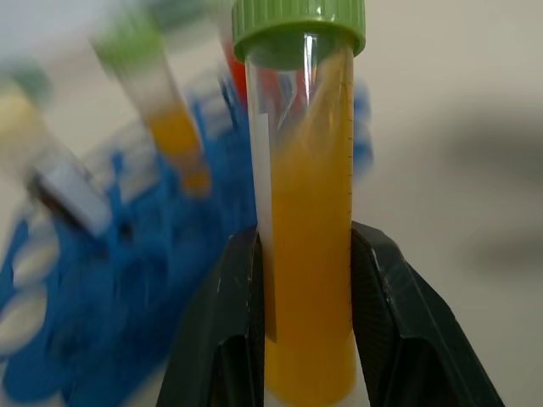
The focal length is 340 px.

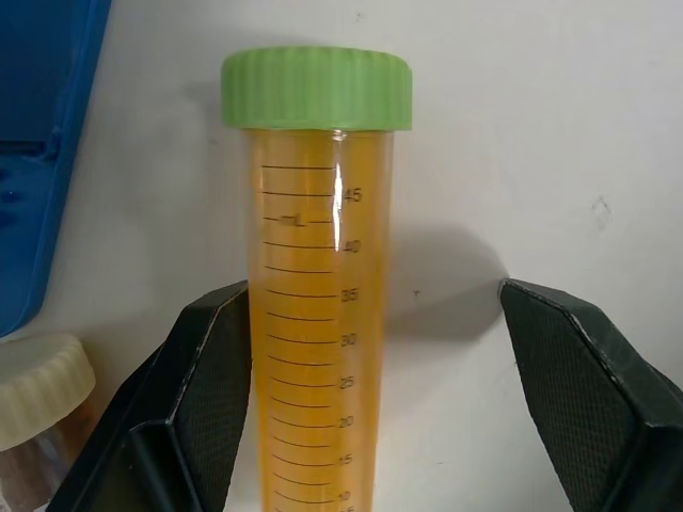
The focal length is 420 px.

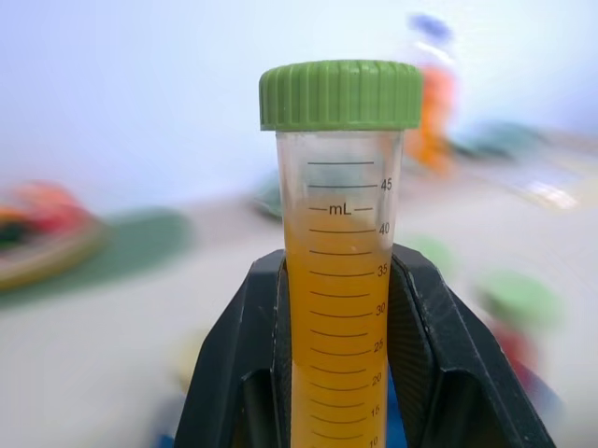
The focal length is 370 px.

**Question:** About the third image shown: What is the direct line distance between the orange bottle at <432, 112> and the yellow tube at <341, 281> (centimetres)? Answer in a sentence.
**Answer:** I get 59.9 centimeters.

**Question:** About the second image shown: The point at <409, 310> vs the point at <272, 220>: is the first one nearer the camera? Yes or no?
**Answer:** No.

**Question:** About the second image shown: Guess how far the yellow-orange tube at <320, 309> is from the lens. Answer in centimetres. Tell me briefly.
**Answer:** About 7.9 centimeters.

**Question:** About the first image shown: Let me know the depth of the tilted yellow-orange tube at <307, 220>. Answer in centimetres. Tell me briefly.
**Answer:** Roughly 8.3 centimeters from the viewpoint.

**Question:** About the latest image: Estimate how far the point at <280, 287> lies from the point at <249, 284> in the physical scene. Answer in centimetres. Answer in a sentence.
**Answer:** They're about 0.7 centimeters apart.

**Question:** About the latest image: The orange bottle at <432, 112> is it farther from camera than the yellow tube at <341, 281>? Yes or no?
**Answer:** Yes.

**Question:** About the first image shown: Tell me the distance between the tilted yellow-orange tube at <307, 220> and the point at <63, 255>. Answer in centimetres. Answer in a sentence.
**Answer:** That's roughly 16.2 centimeters.

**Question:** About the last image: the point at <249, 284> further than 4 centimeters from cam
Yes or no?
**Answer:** Yes.

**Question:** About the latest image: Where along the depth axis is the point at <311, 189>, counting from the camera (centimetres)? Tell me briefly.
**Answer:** Looks like 7.5 centimeters.

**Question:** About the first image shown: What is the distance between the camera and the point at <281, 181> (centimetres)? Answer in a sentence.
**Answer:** Its depth is about 8.3 centimeters.

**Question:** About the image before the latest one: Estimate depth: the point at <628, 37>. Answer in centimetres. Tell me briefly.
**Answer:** 8.8 centimeters.

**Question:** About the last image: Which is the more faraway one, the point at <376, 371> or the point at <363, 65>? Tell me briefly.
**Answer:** Farther: the point at <376, 371>

